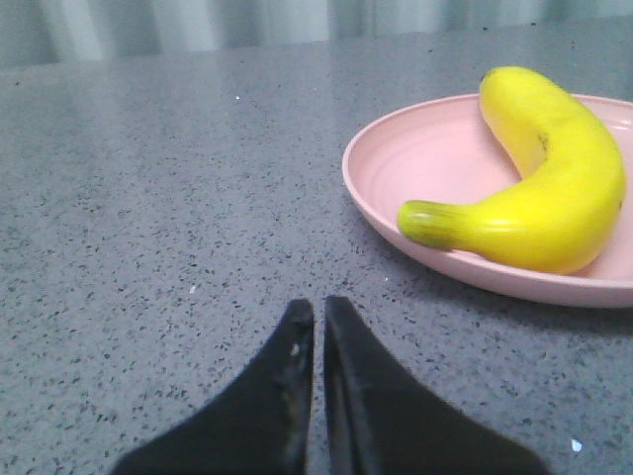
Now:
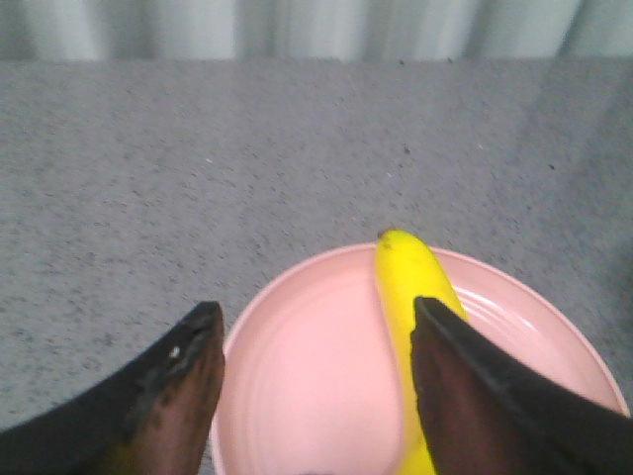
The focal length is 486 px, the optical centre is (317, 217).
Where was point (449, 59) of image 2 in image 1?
[532, 23]
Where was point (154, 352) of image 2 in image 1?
on the gripper
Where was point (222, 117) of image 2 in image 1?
[322, 67]
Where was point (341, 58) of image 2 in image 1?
[426, 31]
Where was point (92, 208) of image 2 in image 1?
[220, 115]
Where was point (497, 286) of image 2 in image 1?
[607, 109]
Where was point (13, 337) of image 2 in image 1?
[164, 174]
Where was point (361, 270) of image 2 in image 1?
[465, 119]
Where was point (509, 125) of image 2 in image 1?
[602, 52]
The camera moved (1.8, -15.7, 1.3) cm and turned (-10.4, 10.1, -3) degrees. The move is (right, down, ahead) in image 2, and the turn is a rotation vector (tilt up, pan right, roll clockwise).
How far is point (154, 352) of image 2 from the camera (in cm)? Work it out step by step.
Match in image 1: it moves with the camera, so can't triangulate
Depth by eye ≈ 8.6 cm
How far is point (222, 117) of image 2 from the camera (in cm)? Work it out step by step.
Match in image 1: (322, 67)
Lens distortion: small
Corrected for the turn = (322, 67) rotated by (10.4, -10.1, 3) degrees = (243, -41)
Disparity in y = -41 - 117 = -158 px
Pixels from centre = -41 - 217 = -258 px
Depth = (focal length × move down - pixels from centre × move ahead) / disparity = (486 × (-15.7) - (-258) × 1.3) / (-158) = (-7630.2 - (-335.4)) / (-158) = -7294.8 / (-158) = 46.2 cm
